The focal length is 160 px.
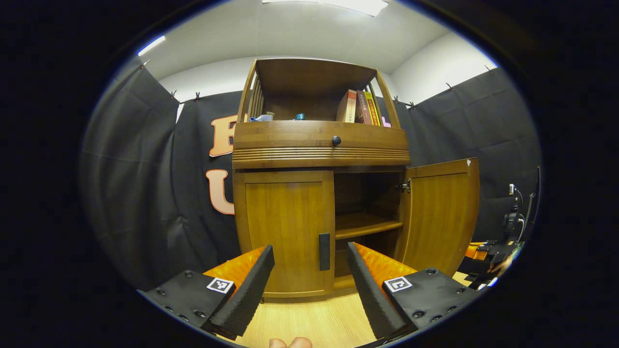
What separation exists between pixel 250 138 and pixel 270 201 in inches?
7.93

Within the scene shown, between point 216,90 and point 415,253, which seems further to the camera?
point 216,90

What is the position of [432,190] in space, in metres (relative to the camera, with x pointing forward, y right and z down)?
(0.346, 0.361, 0.048)

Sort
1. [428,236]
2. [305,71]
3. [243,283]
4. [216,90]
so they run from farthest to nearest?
[216,90]
[305,71]
[428,236]
[243,283]

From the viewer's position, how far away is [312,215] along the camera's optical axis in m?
0.415

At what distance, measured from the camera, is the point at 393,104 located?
50.7 centimetres

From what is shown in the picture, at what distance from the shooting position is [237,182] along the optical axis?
0.383 metres

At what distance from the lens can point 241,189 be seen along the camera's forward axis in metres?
0.383

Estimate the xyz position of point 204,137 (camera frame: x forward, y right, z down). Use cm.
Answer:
(83.9, -69.6, -29.0)

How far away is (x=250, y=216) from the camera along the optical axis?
387 millimetres

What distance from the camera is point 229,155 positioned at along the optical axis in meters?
0.845

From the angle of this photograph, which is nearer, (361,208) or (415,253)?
(415,253)

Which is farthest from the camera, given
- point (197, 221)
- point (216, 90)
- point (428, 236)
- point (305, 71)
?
point (216, 90)

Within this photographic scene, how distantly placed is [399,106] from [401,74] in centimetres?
119.2

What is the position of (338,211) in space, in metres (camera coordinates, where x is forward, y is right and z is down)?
(0.780, 0.155, 0.210)

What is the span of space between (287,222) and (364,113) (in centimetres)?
59.1

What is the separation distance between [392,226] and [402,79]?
2.319m

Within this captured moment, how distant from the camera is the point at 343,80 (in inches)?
26.44

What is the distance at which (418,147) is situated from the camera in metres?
1.085

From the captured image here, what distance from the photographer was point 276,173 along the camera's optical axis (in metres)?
0.398

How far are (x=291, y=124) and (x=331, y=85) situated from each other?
0.541 m

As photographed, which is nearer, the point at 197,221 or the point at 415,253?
the point at 415,253

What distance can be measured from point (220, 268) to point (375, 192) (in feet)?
2.266
